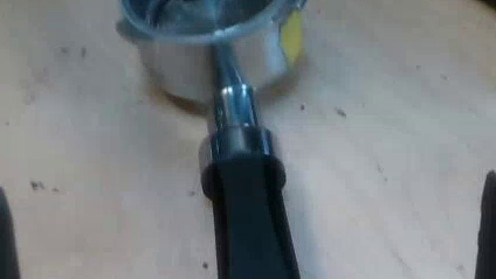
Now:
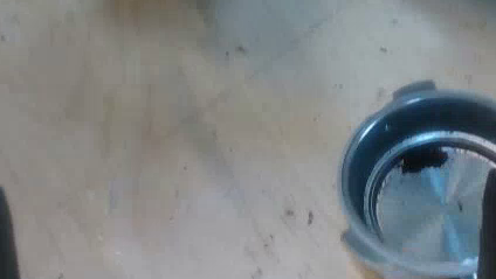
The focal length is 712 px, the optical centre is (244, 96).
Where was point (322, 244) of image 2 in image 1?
[93, 73]
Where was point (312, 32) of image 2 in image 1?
out of view
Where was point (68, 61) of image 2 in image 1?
out of view
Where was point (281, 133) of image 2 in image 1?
out of view
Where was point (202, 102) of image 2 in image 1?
out of view
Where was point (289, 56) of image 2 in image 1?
out of view
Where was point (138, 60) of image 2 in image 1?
out of view
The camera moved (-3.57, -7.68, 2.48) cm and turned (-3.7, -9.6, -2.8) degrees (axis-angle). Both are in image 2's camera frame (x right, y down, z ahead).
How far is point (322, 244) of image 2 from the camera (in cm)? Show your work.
Match in image 1: (93, 73)
Lens distortion: small
Corrected for the turn = (93, 73) rotated by (3.7, 9.6, 2.8) degrees = (216, 23)
Disparity in y = 23 - 244 = -221 px
Pixels from centre = 23 - 96 = -73 px
Depth = (focal length * move down - pixels from centre * move ahead) / disparity = (712 * (-7.68) - (-73) * 2.48) / (-221) = (-5468.16 - (-181.04)) / (-221) = -5287.12 / (-221) = 23.9 cm
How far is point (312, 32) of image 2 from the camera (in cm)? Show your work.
Match in image 1: out of view, so can't triangulate
Depth by eye: about 28.8 cm
